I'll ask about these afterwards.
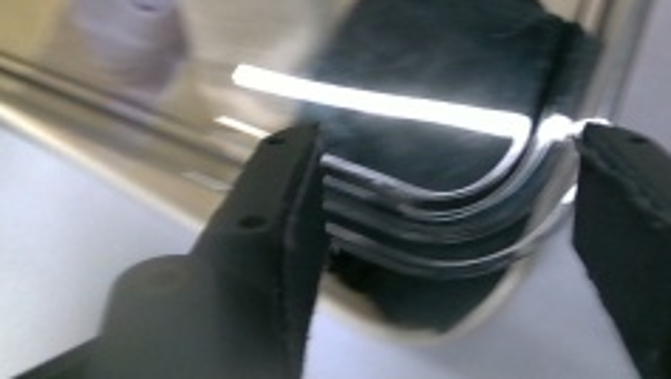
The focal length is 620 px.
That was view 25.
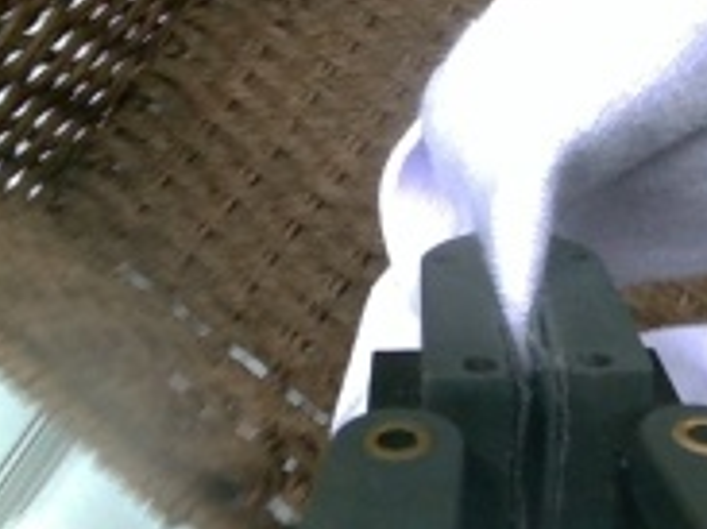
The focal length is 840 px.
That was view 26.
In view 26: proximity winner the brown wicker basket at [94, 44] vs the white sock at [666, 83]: white sock
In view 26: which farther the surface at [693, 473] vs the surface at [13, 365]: surface at [13, 365]
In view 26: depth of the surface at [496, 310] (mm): 91
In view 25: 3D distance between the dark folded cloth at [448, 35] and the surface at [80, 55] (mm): 146
